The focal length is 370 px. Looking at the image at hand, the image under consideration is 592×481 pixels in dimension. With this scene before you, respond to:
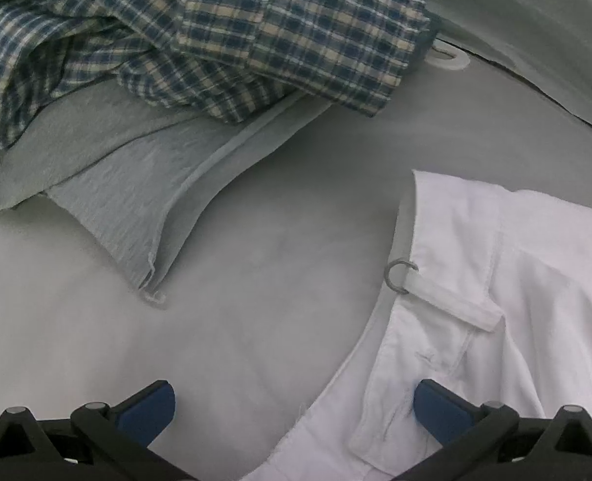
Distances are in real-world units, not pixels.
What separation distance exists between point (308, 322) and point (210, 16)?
139 millimetres

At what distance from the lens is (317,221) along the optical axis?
192 millimetres

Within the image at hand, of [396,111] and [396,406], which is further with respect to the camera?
[396,111]

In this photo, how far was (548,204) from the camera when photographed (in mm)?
157

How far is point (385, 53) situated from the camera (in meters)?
0.135

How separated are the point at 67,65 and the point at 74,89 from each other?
16 mm

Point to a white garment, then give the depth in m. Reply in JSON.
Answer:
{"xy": [515, 294], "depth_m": 0.139}

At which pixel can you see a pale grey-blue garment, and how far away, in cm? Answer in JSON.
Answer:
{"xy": [139, 186], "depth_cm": 16.9}

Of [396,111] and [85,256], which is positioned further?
[396,111]

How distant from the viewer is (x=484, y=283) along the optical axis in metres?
0.140

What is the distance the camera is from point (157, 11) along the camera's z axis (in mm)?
126

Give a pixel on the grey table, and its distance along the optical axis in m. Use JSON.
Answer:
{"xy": [246, 284], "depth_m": 0.175}

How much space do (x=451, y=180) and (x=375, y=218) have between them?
0.049 meters

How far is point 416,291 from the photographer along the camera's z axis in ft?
0.460

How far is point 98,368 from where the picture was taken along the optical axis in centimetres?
15.4

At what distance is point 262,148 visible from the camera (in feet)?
0.608

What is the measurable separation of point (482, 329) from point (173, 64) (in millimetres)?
182

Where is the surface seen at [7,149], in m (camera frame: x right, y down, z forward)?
(-0.185, -0.065, 0.175)

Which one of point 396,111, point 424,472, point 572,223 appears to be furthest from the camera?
point 396,111

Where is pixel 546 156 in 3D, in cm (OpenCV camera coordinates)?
(19.0, -7.0, 22.5)

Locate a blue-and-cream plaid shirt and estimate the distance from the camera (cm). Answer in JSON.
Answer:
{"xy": [197, 40], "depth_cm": 12.6}
